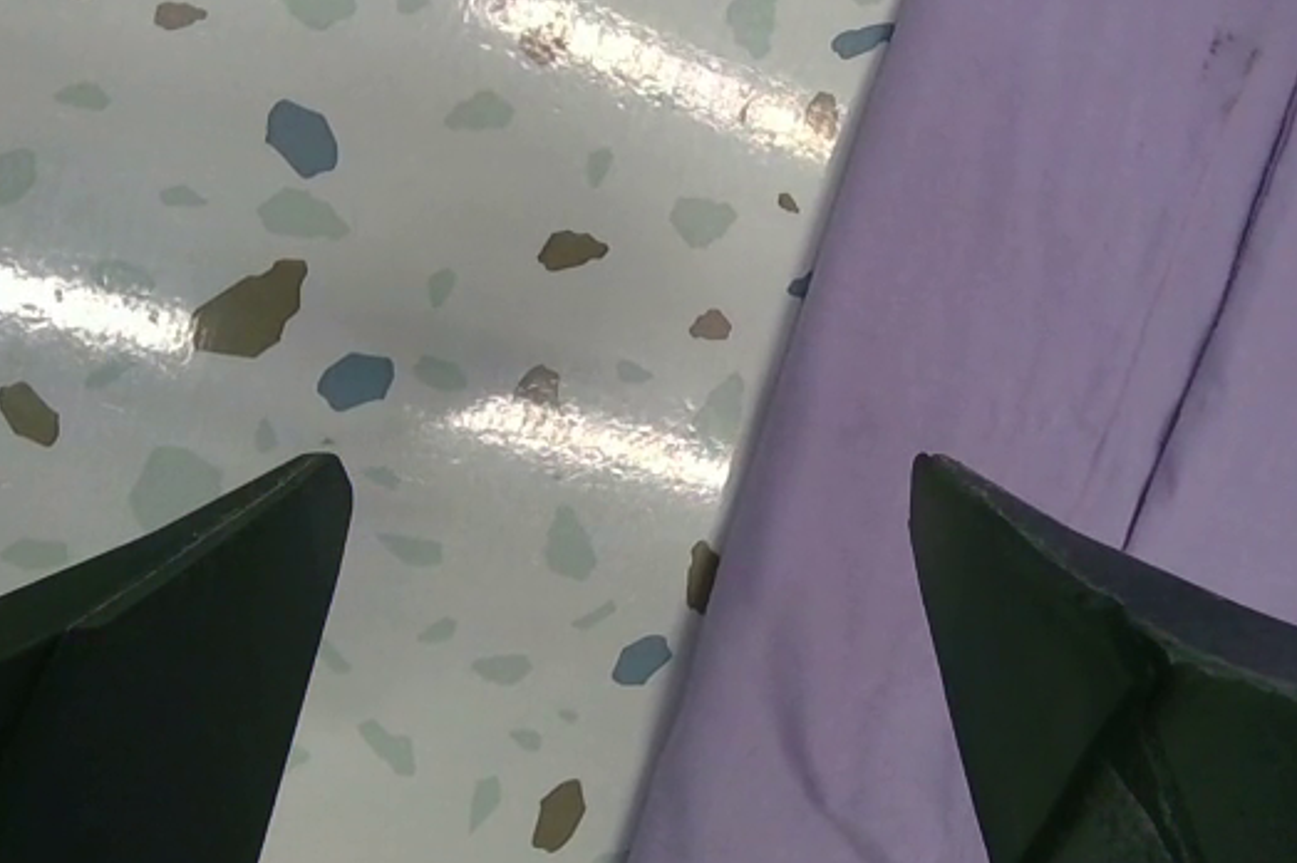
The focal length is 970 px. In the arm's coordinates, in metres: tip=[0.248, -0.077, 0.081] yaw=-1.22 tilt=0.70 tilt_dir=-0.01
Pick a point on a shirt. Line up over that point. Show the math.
Shirt: at (1109, 209)
Spot straight below the gripper: (542, 362)
Gap right in the picture ≈ 0.150 m
Gap up in the picture ≈ 0.032 m
Picture right, in the arm's axes = (cos(yaw), sin(yaw)) = (cos(-1.22), sin(-1.22)) = (0.344, -0.939)
Picture up, in the arm's axes = (-sin(yaw), cos(yaw)) = (0.939, 0.344)
Move = gap right × picture right + gap up × picture up = 0.150 × (0.344, -0.939) + 0.032 × (0.939, 0.344) = (0.082, -0.130) m
Target = tip + move = (0.248, -0.077) + (0.082, -0.130) = (0.330, -0.207) m
Length of the move = √(0.082² + (-0.130)²) = 0.154 m
Lined up already (within 0.02 m)? 0.154 ≥ 0.02, so no
